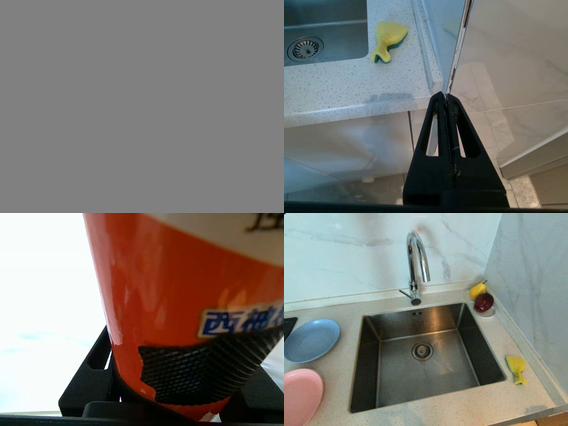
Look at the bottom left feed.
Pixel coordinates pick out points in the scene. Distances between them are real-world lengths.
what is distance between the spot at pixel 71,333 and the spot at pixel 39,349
8.7 cm.
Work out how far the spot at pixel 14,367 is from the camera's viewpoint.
45.2 cm.
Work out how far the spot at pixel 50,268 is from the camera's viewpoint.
35.2 cm.
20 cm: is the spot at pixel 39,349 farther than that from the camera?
Yes.
